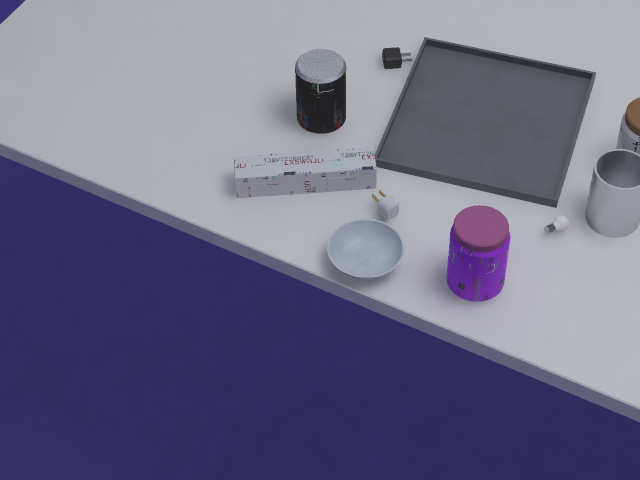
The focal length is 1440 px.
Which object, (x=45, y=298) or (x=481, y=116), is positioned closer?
(x=481, y=116)

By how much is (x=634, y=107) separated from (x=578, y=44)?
285 mm

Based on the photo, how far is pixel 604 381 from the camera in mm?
1839

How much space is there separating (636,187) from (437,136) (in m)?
0.33

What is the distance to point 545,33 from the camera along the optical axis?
7.486ft

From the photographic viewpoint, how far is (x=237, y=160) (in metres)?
2.05

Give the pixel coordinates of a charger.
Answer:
[394, 58]

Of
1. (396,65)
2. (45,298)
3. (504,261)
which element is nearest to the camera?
(504,261)

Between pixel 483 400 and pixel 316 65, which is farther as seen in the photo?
pixel 483 400

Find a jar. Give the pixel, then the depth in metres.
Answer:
(478, 253), 1.851 metres

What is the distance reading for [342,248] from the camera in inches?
78.02

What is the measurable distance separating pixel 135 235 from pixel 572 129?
4.193ft

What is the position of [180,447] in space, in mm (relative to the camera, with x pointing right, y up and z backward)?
(-270, -401, -2778)

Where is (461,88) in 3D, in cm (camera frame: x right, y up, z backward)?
(21.6, 23.2, -219.6)

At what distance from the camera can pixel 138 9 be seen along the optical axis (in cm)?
233.3

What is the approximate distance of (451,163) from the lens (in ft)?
6.86

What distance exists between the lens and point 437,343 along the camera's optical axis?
2.93 m

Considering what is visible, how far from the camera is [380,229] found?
1990 millimetres

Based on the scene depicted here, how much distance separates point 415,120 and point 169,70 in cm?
39.6
